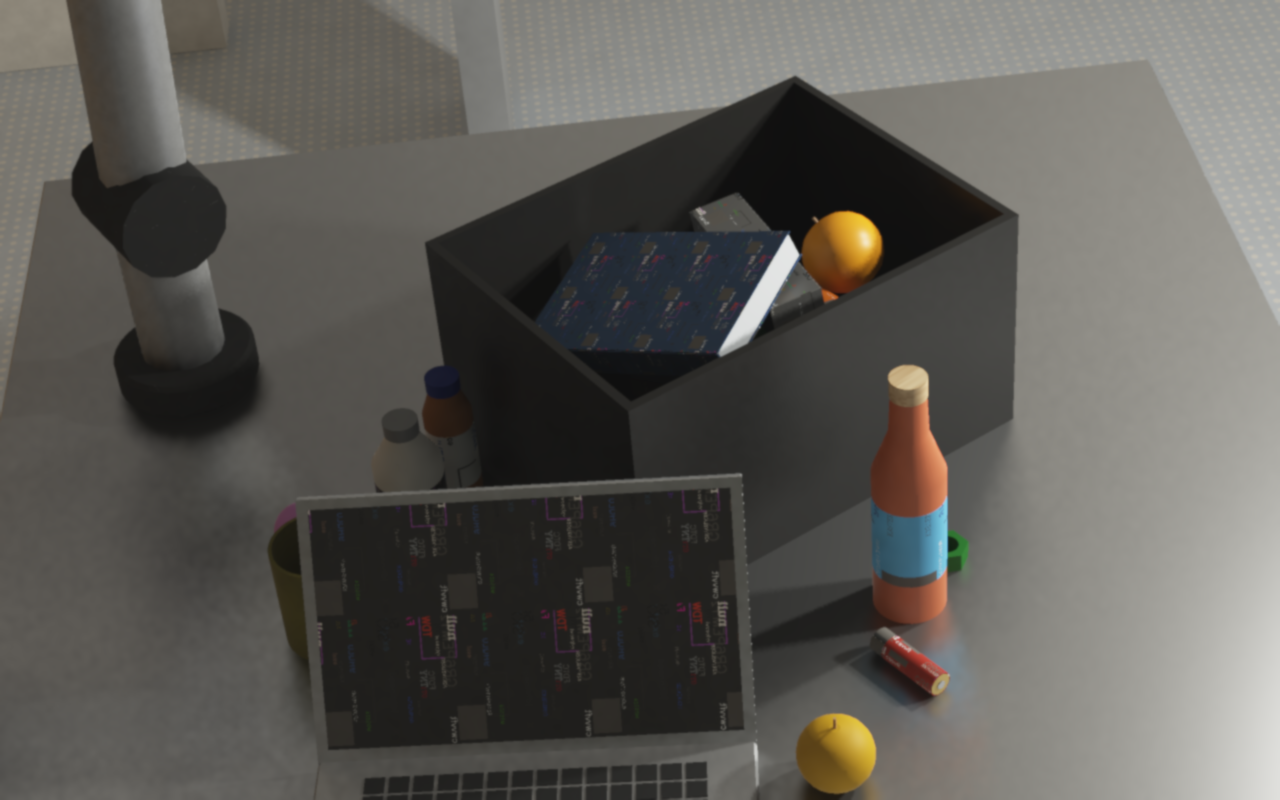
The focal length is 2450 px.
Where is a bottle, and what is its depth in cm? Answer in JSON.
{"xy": [909, 507], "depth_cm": 190.9}
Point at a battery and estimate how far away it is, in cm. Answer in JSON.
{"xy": [909, 661], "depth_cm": 192.7}
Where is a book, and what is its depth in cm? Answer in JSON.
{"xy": [667, 298], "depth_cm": 203.7}
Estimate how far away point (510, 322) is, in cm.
199.5
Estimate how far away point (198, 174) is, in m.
2.158
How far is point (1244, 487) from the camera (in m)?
2.086
